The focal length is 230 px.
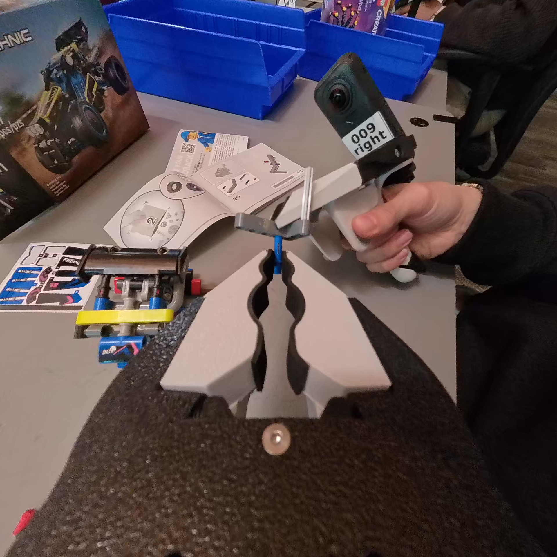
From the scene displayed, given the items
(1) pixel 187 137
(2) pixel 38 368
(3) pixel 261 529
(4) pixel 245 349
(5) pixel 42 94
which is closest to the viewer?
(3) pixel 261 529

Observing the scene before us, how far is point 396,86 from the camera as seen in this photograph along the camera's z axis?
0.511m

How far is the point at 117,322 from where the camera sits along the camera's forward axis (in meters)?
0.145

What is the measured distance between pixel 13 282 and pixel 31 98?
18.0cm

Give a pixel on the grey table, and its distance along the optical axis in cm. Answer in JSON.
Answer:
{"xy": [376, 289], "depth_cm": 24.0}

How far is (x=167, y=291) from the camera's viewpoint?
18.3cm

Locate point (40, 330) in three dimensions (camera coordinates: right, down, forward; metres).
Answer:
(-0.204, 0.045, 0.200)

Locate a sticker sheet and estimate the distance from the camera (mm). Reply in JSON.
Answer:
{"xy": [39, 277], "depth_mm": 226}

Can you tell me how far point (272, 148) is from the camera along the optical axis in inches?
14.45

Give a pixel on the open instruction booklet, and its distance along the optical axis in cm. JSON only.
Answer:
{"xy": [208, 193], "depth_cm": 28.4}

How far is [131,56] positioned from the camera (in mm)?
391

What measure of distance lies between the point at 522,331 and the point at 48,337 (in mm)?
409

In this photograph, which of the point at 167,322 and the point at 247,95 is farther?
the point at 247,95

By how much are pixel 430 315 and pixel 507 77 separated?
0.926 metres

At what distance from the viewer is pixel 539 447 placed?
0.147 metres

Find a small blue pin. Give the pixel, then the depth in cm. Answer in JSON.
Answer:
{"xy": [277, 252], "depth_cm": 14.0}

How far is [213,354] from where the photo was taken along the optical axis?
0.073 m

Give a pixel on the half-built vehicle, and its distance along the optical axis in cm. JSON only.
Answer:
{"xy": [129, 289], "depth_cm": 16.0}

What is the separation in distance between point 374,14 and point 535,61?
0.532 m

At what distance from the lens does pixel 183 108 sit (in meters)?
0.418

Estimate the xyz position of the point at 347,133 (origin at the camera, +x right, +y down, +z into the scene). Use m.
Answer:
(0.067, -0.142, 0.228)

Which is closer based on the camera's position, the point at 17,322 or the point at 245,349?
the point at 245,349
